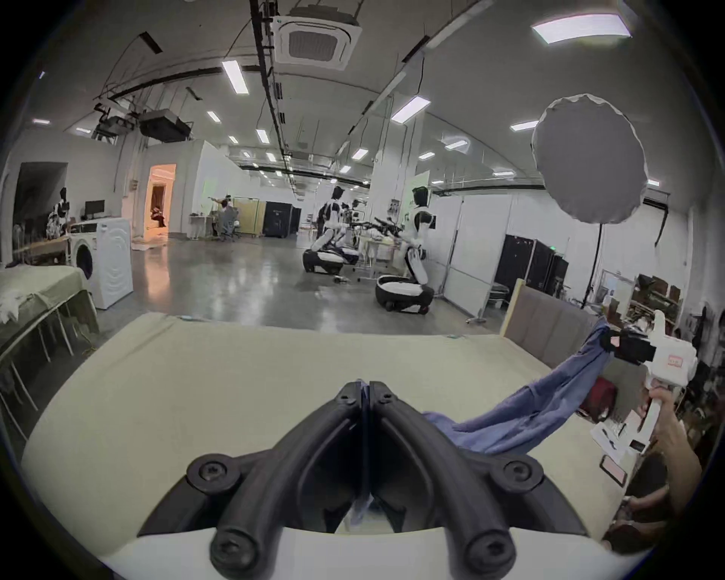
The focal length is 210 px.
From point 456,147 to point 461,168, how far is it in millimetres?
1309

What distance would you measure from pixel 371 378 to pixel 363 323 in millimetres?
1503

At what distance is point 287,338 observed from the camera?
0.79 m

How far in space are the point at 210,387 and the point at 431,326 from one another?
225.6cm

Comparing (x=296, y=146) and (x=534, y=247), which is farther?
(x=296, y=146)

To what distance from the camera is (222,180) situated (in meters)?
5.77

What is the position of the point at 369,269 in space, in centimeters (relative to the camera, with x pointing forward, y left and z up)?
(453.7, -13.4, 46.3)

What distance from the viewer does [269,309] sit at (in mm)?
2073

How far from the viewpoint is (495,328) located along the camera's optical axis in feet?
8.47

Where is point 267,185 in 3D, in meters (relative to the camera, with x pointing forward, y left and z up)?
(6.850, 3.512, 3.885)

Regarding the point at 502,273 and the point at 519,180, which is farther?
the point at 519,180

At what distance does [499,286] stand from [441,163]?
21.289ft

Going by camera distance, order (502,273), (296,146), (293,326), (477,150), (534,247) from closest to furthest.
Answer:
(293,326)
(534,247)
(502,273)
(477,150)
(296,146)

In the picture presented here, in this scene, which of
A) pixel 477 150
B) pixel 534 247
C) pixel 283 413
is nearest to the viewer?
pixel 283 413

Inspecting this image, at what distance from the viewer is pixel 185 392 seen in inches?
15.34

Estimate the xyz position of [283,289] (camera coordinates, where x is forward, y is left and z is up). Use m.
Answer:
(2.687, 1.044, 0.018)

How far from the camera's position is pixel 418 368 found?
74.8 centimetres

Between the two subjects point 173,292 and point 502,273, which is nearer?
point 173,292

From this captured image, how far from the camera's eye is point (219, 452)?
0.29 m

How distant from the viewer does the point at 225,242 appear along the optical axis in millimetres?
5112

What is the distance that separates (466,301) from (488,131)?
6202 millimetres

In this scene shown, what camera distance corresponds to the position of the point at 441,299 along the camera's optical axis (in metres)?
3.49

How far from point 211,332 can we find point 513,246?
4.80 m
